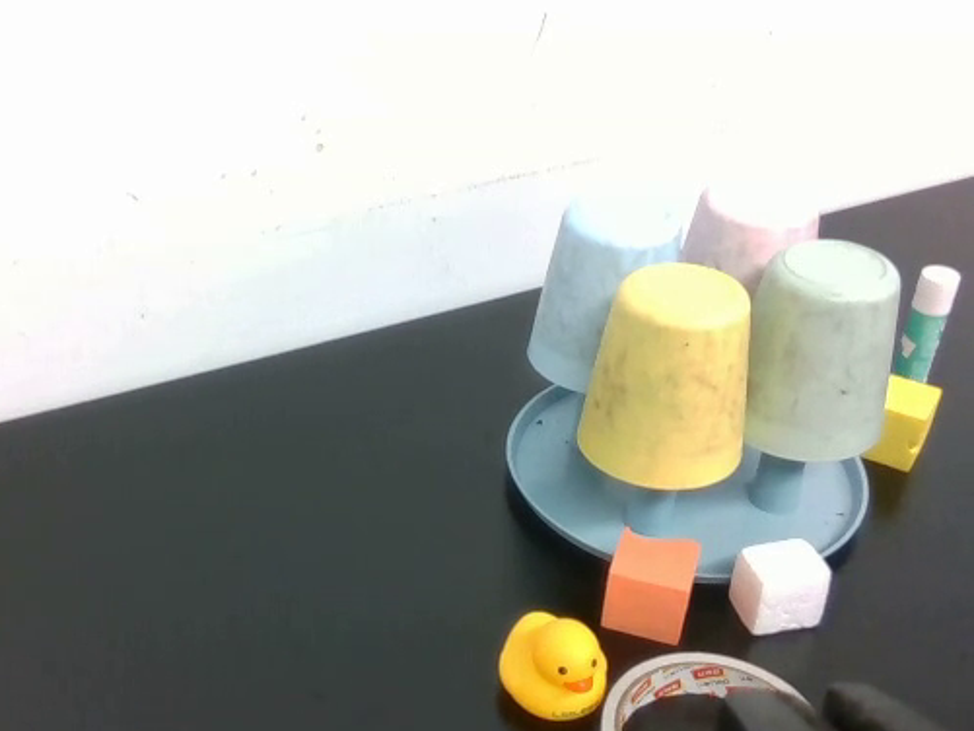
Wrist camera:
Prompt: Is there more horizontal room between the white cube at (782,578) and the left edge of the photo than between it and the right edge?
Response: yes

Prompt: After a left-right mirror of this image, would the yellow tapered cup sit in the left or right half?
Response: left

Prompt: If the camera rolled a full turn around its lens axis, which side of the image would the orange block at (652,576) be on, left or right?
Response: right

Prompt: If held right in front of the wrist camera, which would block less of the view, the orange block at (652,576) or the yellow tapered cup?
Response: the orange block

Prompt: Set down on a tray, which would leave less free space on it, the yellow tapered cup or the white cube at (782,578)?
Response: the yellow tapered cup

